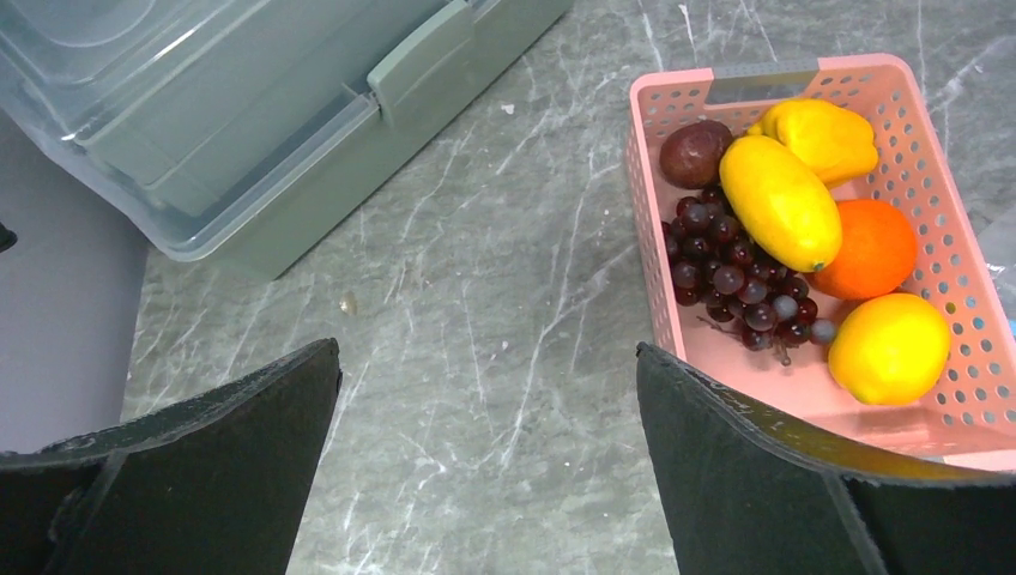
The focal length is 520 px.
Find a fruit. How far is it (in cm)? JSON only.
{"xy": [872, 264], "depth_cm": 35.9}
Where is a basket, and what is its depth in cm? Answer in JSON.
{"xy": [954, 430], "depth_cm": 35.7}
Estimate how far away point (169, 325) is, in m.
0.431
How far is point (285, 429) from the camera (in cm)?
11.5
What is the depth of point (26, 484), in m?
0.053
